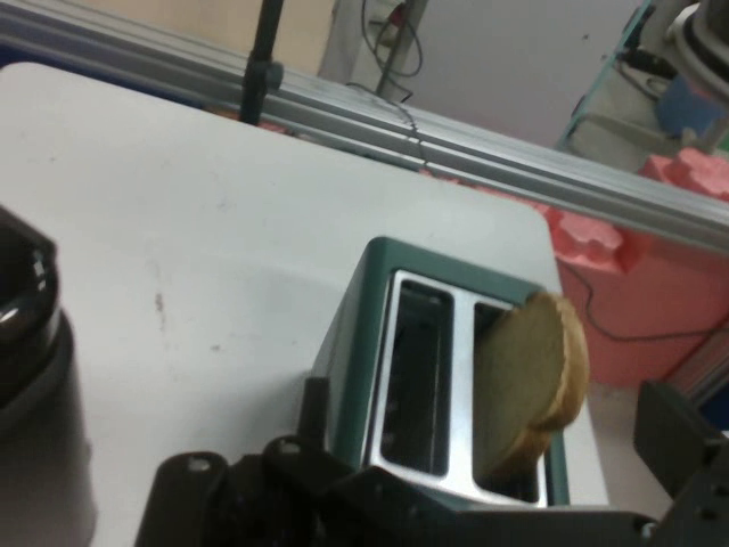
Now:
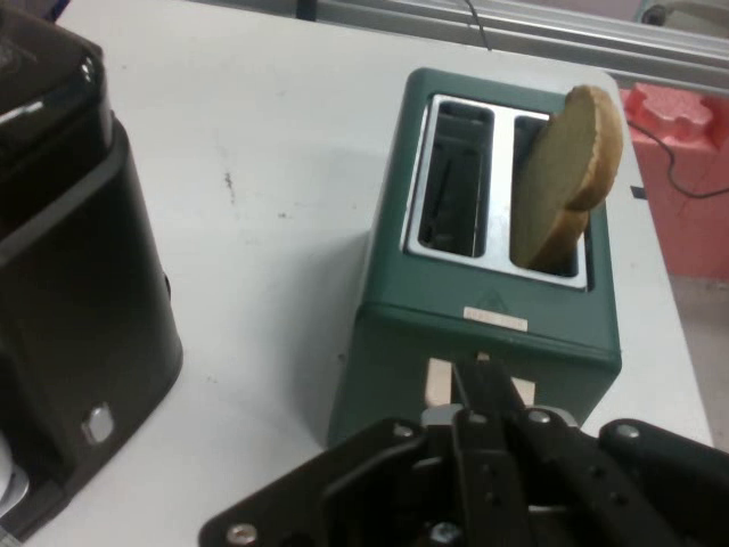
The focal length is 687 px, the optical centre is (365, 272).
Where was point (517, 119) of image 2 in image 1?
[477, 304]
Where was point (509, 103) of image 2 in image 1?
[469, 285]
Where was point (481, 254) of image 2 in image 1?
[444, 472]
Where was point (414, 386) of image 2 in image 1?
out of view
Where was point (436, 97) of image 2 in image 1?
[399, 273]
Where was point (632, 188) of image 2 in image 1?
hidden
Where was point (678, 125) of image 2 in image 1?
[591, 247]
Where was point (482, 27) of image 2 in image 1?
[420, 142]
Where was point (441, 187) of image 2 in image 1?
hidden
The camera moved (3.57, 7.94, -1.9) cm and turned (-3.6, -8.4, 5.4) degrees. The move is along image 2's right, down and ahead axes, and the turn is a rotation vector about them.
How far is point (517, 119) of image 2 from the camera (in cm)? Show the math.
Match in image 1: (477, 304)
Lens distortion: small
With the camera's turn undone = (477, 304) rotated by (3.6, 8.4, -5.4) degrees = (584, 245)
Parallax in y = 245 - 119 = 126 px
Pixels from centre = 245 - 272 = -27 px
Depth = (focal length * move down - pixels from centre * move ahead) / parallax = (687 * 7.94 - (-27) * (-1.9)) / 126 = (5454.78 - 51.3) / 126 = 5403.48 / 126 = 42.9 cm
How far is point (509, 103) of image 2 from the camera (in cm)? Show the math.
Match in image 1: (469, 285)
Lens distortion: small
With the camera's turn undone = (469, 285) rotated by (3.6, 8.4, -5.4) degrees = (574, 226)
Parallax in y = 226 - 103 = 123 px
Pixels from centre = 226 - 272 = -46 px
Depth = (focal length * move down - pixels from centre * move ahead) / parallax = (687 * 7.94 - (-46) * (-1.9)) / 123 = (5454.78 - 87.4) / 123 = 5367.38 / 123 = 43.6 cm
